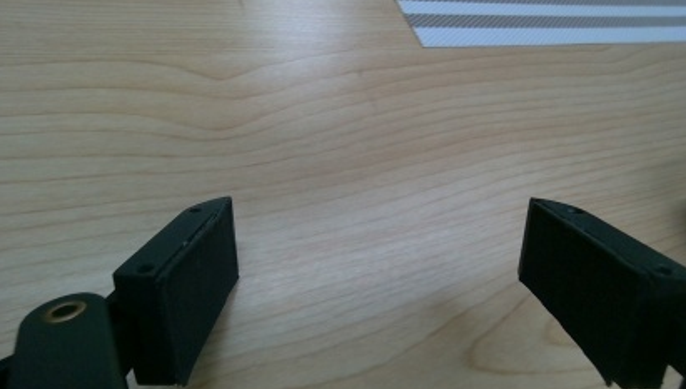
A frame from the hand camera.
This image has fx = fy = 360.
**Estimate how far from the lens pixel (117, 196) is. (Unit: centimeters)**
About 10.7 cm.

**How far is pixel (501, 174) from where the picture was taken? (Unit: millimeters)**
Roughly 141 mm from the viewpoint.

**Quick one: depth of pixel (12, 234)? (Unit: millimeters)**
Somewhere near 96 mm.

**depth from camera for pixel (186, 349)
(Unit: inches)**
Looks like 2.6 in.

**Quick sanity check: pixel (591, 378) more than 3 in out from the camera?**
Yes.

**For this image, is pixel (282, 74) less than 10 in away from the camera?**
Yes.

